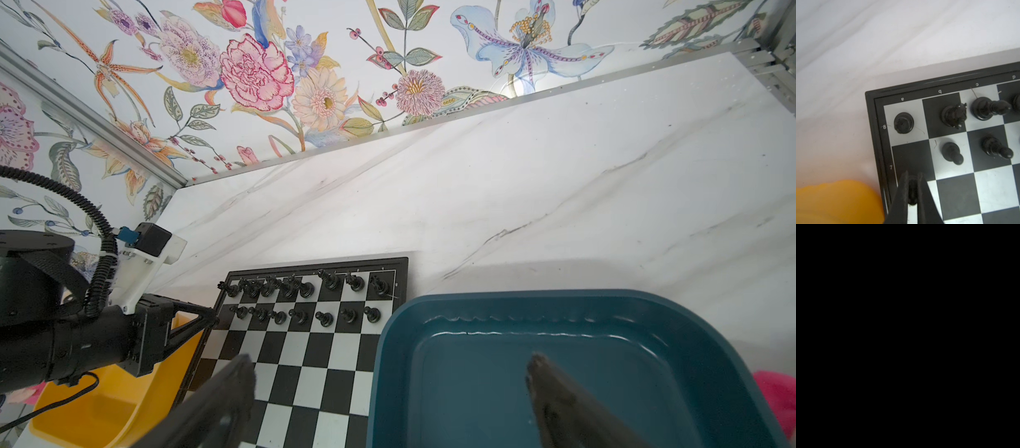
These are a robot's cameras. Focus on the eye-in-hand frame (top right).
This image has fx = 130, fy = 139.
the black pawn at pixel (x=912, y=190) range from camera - 8 centimetres.
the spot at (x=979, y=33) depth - 13 centimetres.
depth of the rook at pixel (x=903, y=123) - 11 centimetres.
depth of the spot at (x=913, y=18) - 14 centimetres.
